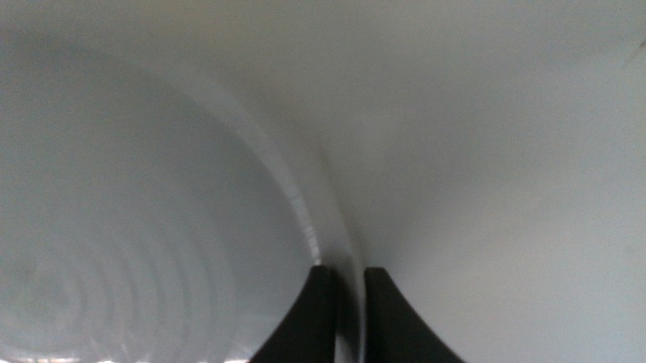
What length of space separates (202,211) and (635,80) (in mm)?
112

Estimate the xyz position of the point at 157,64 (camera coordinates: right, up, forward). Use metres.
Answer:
(-0.039, 0.029, 0.112)

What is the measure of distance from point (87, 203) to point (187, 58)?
0.05 metres

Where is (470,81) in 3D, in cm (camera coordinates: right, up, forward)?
(3.7, 2.5, 11.0)

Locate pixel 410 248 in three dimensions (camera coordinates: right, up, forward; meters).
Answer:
(0.026, -0.018, 0.125)

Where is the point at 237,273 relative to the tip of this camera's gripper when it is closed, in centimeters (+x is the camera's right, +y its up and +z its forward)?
(-2.9, 0.7, 0.8)

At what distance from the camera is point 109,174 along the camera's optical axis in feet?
0.39

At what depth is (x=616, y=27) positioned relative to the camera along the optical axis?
105 mm

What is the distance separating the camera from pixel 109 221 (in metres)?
0.12

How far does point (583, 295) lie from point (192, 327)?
0.362ft

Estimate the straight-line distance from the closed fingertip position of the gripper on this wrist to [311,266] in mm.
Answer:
14

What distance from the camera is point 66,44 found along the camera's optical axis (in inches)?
4.42

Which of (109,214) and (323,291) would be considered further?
(109,214)

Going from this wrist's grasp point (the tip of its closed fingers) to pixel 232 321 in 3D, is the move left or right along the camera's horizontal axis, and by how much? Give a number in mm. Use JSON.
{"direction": "left", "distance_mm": 31}

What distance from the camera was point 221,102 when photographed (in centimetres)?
11.4

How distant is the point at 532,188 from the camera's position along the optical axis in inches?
4.65

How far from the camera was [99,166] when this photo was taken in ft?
0.39

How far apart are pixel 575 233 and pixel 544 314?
25 mm

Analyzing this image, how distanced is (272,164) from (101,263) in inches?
2.20

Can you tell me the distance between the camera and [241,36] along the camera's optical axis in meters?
0.11

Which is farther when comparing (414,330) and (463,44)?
(463,44)

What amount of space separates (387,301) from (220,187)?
5.2cm

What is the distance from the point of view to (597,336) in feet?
0.42
